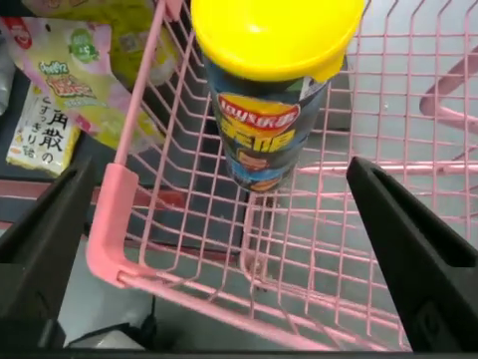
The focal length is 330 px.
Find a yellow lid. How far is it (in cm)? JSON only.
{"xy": [277, 40], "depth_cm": 12.3}
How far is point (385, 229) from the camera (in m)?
0.097
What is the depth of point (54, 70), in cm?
37.2
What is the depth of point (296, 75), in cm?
12.8
